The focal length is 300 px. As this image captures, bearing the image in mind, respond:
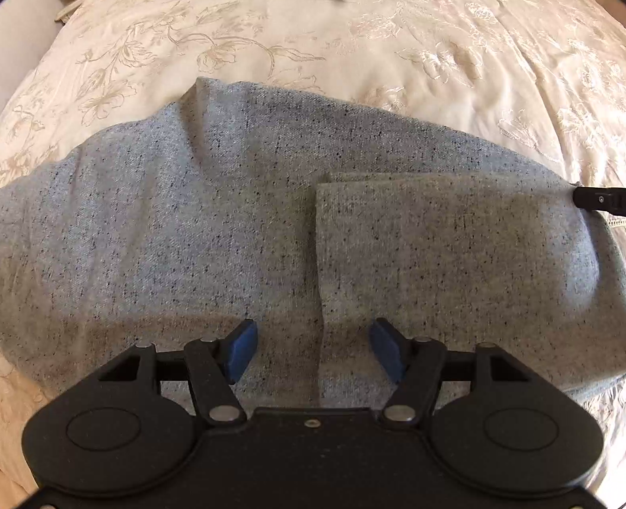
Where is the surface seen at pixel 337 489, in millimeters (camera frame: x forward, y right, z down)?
(39, 4, 41)

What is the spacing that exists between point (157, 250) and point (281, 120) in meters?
0.112

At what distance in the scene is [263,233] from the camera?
0.539 feet

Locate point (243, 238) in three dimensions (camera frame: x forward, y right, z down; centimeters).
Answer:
(16.4, -3.9, -0.9)

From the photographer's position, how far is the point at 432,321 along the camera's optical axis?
140 millimetres

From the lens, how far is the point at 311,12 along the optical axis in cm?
24.0

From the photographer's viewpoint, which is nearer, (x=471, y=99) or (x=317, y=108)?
(x=317, y=108)

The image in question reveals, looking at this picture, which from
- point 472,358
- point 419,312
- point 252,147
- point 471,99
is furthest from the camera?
point 471,99

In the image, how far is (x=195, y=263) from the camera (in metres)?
0.161

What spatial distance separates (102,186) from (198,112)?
0.286 ft

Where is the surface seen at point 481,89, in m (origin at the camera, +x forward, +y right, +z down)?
(0.201, 0.149, -0.147)

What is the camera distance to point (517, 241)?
0.143 metres

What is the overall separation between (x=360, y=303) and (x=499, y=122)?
0.193 metres

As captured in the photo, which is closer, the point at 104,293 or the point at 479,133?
the point at 104,293

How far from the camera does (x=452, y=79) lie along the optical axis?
0.204m

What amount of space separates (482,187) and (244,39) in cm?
25.2

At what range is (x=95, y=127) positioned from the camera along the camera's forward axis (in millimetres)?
204

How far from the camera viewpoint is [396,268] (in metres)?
0.148

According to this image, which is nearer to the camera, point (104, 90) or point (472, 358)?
point (472, 358)

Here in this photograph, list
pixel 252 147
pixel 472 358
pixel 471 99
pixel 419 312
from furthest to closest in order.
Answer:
pixel 471 99
pixel 252 147
pixel 419 312
pixel 472 358

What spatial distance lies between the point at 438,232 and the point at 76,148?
28.0cm

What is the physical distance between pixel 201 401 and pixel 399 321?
0.347 feet

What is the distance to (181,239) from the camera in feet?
0.534
